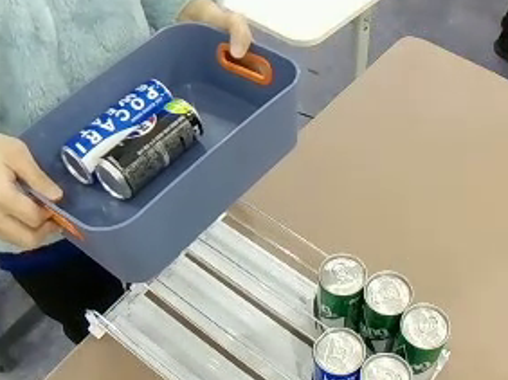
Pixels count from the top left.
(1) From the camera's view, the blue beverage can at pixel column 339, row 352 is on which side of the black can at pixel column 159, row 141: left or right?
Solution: right
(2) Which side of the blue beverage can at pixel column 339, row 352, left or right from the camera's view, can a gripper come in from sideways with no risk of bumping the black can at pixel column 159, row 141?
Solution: right
